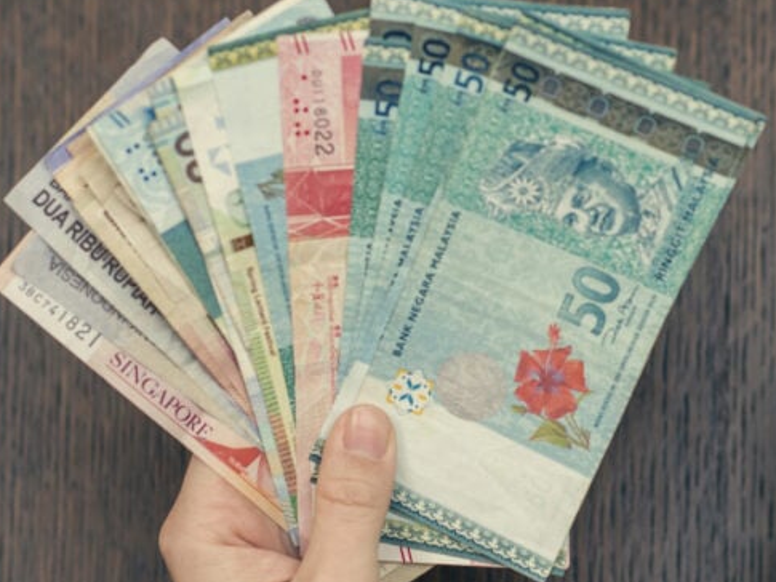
[request] I need the width of the teal banknote @ 543,287. Measure in cm.
[reply] 7.0
[request] real length of the teal banknote @ 543,287, in cm?
[reply] 14.0
[request] What is the Euclidean distance between the stack of banknotes @ 384,250 and the teal banknote @ 543,287, in cm?
[reply] 4.5
[request] What distance separates the teal banknote @ 543,287 from the camera, in cm?
[reply] 45.4
[request] How far off is the stack of banknotes @ 384,250 from whoever took this picture, in cm?
[reply] 45.3
